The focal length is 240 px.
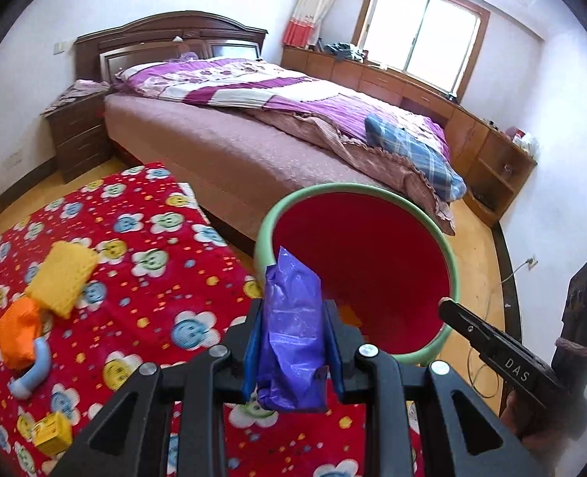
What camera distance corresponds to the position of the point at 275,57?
250.8cm

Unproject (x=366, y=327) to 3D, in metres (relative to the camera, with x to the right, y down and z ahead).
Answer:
(0.138, 0.166, 0.415)

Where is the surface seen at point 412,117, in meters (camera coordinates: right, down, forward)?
(0.873, -0.896, 1.449)

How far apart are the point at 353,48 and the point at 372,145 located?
104.49 inches

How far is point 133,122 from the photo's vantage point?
0.878 meters

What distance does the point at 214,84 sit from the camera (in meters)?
1.076

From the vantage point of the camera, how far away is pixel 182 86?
988 mm

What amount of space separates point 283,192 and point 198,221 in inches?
15.44

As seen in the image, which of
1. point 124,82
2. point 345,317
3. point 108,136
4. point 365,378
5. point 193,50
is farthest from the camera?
point 193,50

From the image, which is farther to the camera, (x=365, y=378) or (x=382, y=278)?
(x=382, y=278)

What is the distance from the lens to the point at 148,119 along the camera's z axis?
2.678 ft

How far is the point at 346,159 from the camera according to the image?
64.0cm

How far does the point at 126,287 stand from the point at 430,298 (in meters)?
0.349

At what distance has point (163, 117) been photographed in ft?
2.588

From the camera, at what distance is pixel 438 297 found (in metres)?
0.255

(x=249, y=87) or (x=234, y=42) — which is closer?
(x=249, y=87)

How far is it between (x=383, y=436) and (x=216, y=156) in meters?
0.764

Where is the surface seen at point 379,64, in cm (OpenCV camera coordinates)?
(108.3, -224.5, 232.8)

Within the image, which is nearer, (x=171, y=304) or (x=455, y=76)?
(x=171, y=304)

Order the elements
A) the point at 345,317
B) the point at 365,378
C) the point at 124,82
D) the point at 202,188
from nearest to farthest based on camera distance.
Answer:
1. the point at 365,378
2. the point at 345,317
3. the point at 202,188
4. the point at 124,82

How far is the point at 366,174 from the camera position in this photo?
61.5cm

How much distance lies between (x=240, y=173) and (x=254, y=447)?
2.173ft

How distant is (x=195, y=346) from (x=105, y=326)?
0.087 meters
